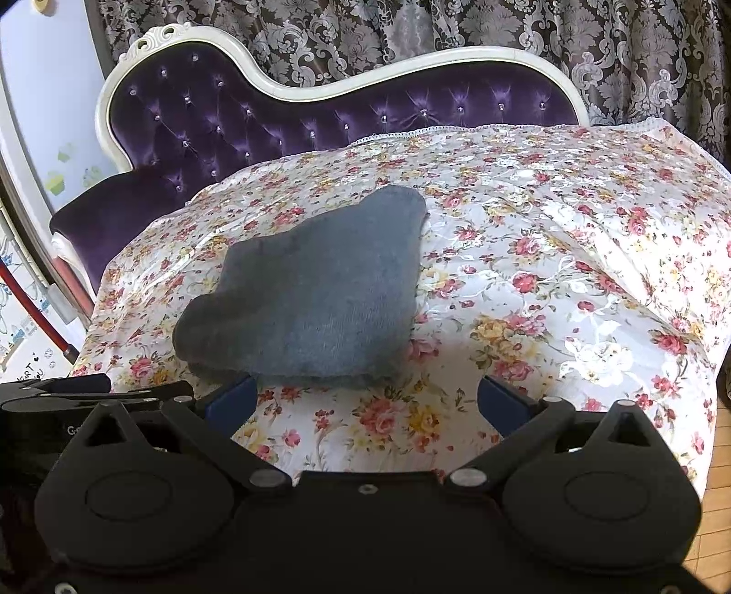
<question>Check: the purple tufted headboard seen at (274,118) nearer than 200 centimetres to camera?</question>
<answer>yes</answer>
<question>Distance from the spot at pixel (287,342) to the purple tufted headboard seen at (274,118)? (Unit: centimetres) Tell me briefly.</question>
<answer>Best guess: 75.1 centimetres.</answer>
<question>Which has more distance from the camera: the spot at pixel (223,183) or the spot at pixel (333,560)? Tell me briefly.</question>
<answer>I think the spot at pixel (223,183).</answer>
<question>Give the depth of the spot at pixel (340,33) relative to the camera. (Unit: centimetres) Tell me briefly.</question>
<answer>Around 63.8 centimetres.</answer>
<question>What's the z-distance of the spot at pixel (472,189) from the camera? (Unit: centimetres) Tell me briefly.</question>
<answer>The camera is 39.3 centimetres from the spot at pixel (472,189).</answer>
<question>the depth at the spot at pixel (548,104)? (Unit: centimetres) Tell me briefly.</question>
<answer>I'd estimate 58.5 centimetres.</answer>
<question>Of the spot at pixel (287,342) and the spot at pixel (552,412), which one is farther from the camera? Tell me briefly.</question>
<answer>Looks like the spot at pixel (287,342).</answer>
